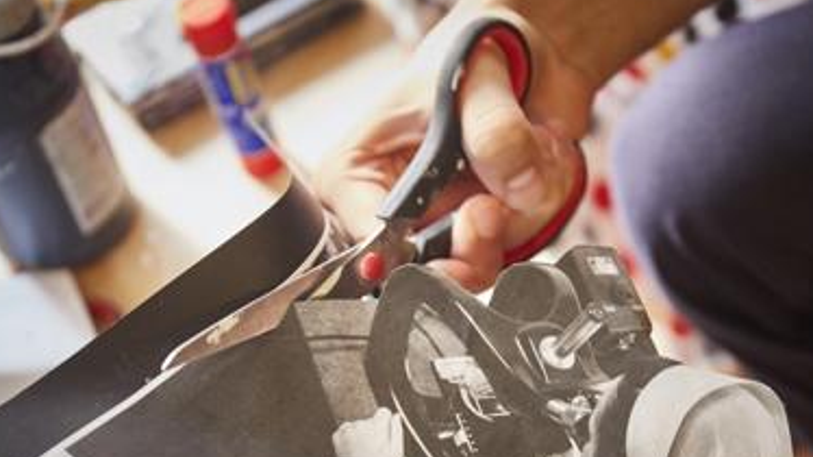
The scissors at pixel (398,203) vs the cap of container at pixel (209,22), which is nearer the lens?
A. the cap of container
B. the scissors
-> B
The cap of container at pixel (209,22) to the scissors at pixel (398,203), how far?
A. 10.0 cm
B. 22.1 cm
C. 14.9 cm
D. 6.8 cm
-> C
